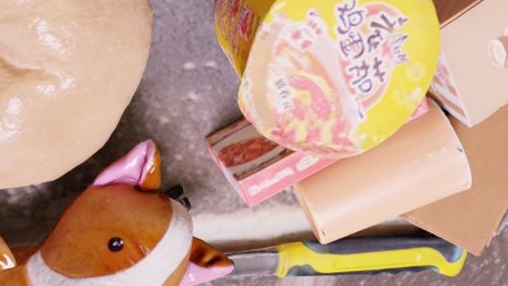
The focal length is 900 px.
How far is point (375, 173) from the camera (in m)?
0.649
